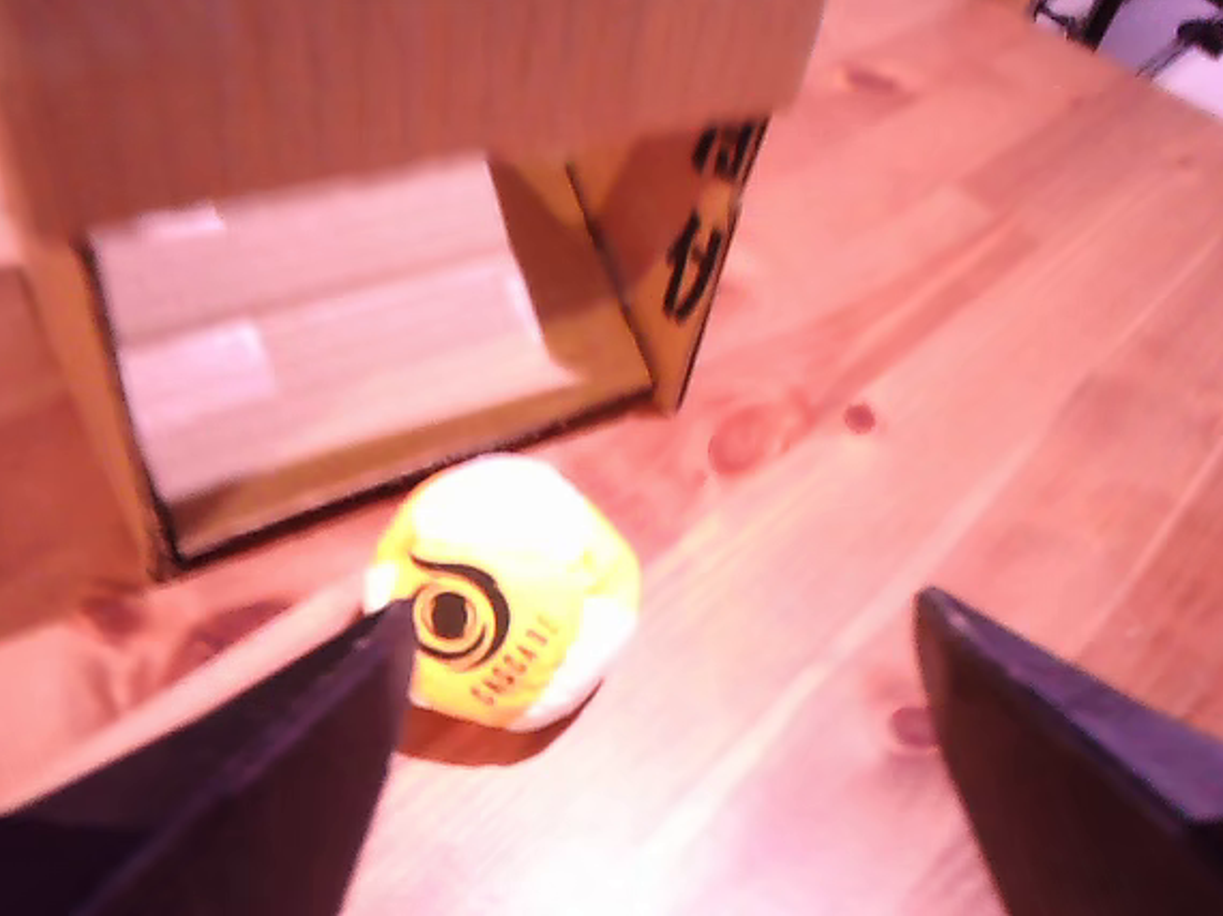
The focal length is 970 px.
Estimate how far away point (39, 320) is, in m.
0.274
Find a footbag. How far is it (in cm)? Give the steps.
Location: (503, 591)
Opposite edges: (403, 505), (592, 694)
Size in pixels = √((592 - 403)² + (694 - 505)²) = 267 px
Actual size ≈ 5.5 cm
Depth = focal length · actual size / size in pixels = 970 · 5.5 / 267 = 20.0 cm
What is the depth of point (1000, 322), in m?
0.355
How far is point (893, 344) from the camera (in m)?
0.336
